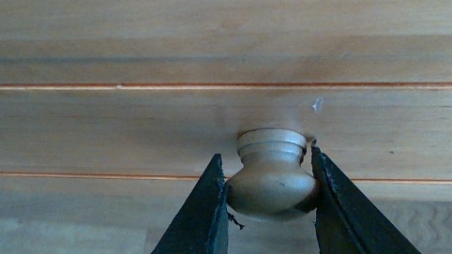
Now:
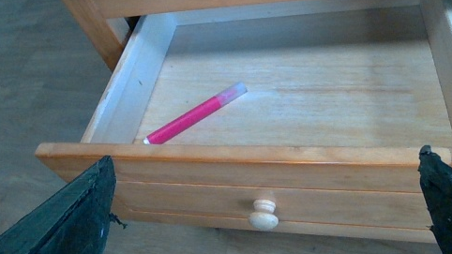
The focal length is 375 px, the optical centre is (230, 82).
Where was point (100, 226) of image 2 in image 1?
on the gripper
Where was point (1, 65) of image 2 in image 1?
out of view
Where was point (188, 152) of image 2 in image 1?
out of view
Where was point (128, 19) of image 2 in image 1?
out of view
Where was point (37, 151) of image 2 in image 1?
out of view
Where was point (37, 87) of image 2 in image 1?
out of view
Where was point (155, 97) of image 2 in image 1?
out of view
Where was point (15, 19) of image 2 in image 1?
out of view
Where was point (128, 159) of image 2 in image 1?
out of view
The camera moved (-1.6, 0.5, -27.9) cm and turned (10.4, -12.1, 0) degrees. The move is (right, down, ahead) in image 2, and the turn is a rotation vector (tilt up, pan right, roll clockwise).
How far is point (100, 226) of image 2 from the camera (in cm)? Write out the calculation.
Match in image 1: it moves with the camera, so can't triangulate
Depth ≈ 9.0 cm
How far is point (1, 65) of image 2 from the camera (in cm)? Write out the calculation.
Match in image 1: out of view, so can't triangulate
Depth ≈ 118.2 cm
